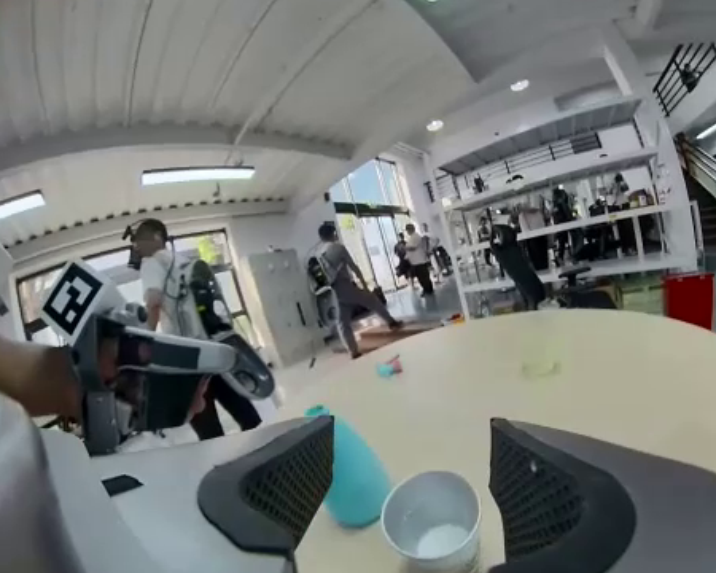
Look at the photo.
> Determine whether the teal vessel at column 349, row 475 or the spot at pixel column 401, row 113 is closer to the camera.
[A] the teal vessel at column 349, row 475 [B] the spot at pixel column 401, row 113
[A]
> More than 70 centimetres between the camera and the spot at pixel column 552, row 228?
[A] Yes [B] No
[A]
